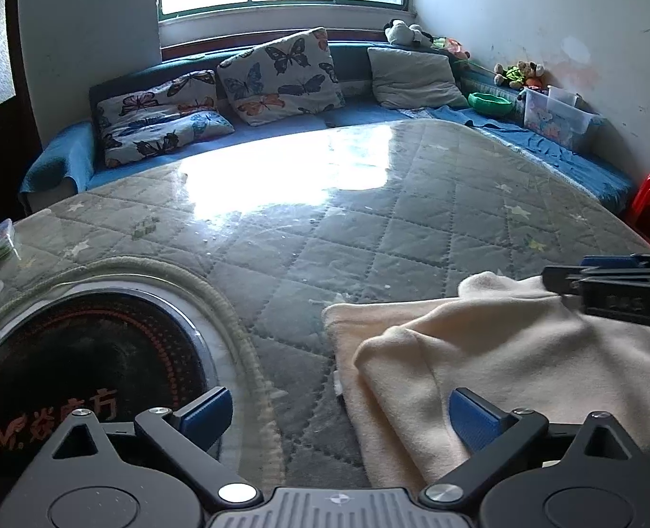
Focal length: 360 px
Distance of the spot at pixel 124,289 from the lens in cm?
=> Depth: 24.8 centimeters.
At what distance from the camera does the spot at pixel 437,325 appear in cm?
=> It's roughly 18.4 centimeters from the lens.
How far is the spot at pixel 322,124 from where the picture was taken in cm?
=> That's 161.4 centimeters.
Along the viewing direction, how far away is the spot at pixel 529,282 in cm?
=> It's about 22.9 centimeters away.
Quick one: depth of the spot at pixel 276,80 in cm?
=> Somewhere near 166.9 centimeters.
how much farther is the spot at pixel 581,204 compared to the spot at pixel 515,275
Answer in cm.
=> The spot at pixel 581,204 sits 10.9 centimeters further back.
